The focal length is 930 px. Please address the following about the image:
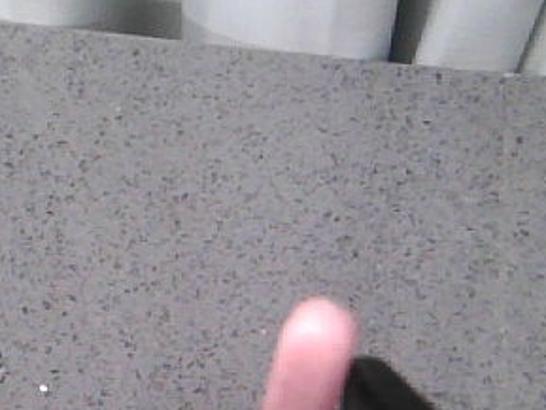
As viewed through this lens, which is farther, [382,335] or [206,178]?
[206,178]

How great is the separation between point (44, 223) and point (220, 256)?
0.070m

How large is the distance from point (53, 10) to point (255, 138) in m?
0.117

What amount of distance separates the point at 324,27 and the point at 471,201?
3.80 inches

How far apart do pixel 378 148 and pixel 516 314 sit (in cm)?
8.5

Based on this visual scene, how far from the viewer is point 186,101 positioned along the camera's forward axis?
393 millimetres

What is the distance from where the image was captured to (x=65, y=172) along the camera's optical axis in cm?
36.9

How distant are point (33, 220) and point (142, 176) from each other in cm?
4.7

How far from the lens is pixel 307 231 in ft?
1.173

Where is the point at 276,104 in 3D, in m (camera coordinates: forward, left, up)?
(0.393, -0.002, 0.042)

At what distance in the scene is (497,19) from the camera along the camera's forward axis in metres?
0.389

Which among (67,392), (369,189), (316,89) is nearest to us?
(67,392)

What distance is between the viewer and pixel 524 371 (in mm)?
328

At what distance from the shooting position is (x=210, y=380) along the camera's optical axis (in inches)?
12.58

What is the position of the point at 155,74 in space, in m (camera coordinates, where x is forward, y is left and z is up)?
(0.401, 0.051, 0.057)

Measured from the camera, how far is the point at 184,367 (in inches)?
12.69

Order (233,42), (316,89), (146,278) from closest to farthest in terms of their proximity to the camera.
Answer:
(146,278) → (316,89) → (233,42)

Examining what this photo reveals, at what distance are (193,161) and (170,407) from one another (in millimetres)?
105

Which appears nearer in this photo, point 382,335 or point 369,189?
point 382,335

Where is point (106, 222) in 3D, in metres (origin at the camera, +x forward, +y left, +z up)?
(0.356, 0.064, -0.007)

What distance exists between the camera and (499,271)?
1.150 ft

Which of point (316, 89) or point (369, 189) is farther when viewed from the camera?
point (316, 89)

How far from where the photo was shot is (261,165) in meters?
0.374
